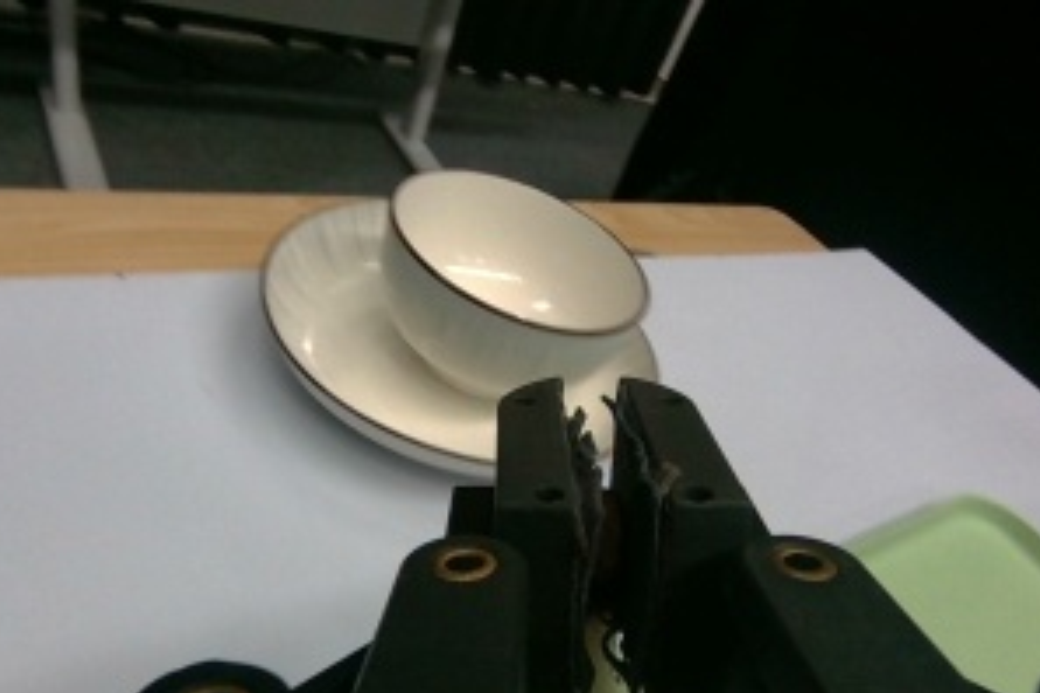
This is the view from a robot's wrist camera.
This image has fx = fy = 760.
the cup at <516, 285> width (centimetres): 11.2
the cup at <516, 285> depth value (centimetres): 36.5
